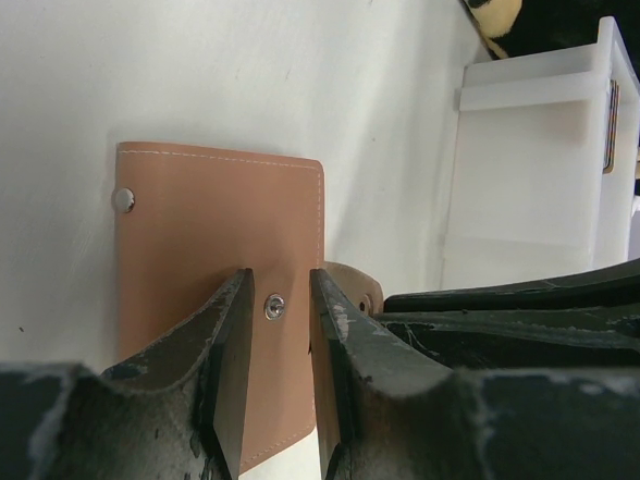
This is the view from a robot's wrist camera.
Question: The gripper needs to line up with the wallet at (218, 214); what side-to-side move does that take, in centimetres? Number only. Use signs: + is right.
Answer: -1.8

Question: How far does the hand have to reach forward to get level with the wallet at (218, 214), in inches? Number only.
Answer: 0.4

